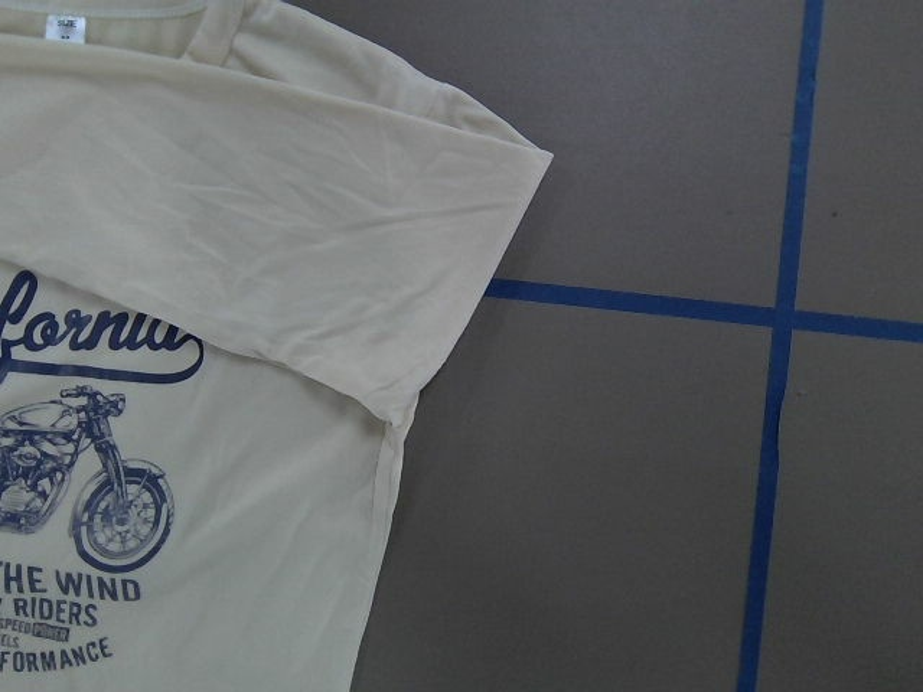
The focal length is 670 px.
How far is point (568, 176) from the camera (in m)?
0.35
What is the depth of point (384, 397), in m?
0.33
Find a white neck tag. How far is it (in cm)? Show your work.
Location: (62, 28)
Edge pixels: (46, 26), (85, 30)
Span in pixels = sqrt((85 - 46)**2 + (30 - 26)**2) = 39 px
Actual span ~ 2.0 cm
Depth = focal length * actual span / span in pixels = 670 * 2.0 / 39 = 34.4 cm
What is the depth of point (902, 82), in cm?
35.0
